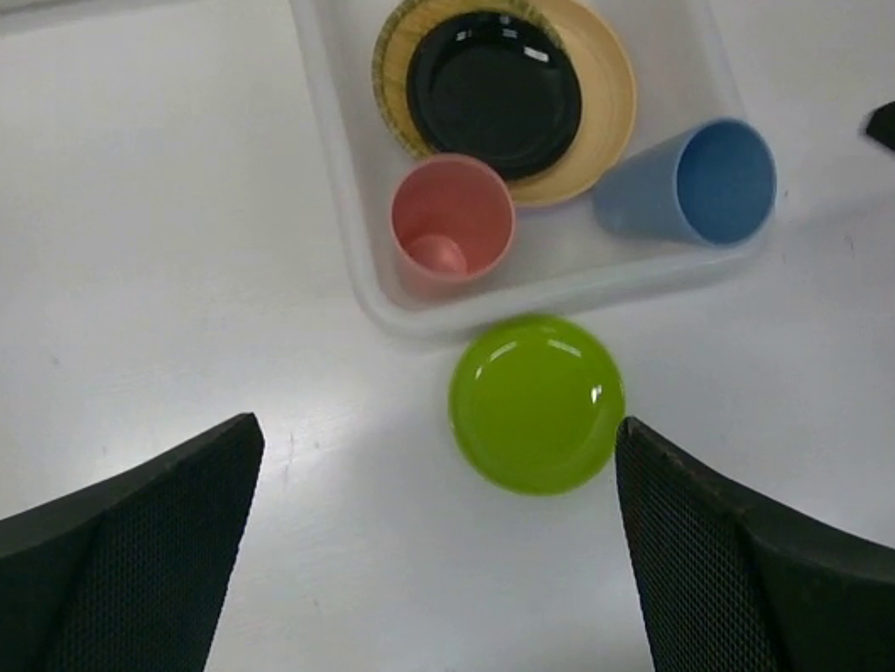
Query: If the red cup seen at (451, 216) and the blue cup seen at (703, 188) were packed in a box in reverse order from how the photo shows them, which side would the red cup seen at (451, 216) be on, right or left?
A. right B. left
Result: A
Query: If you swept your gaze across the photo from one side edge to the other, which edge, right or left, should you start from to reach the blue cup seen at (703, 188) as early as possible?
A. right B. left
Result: A
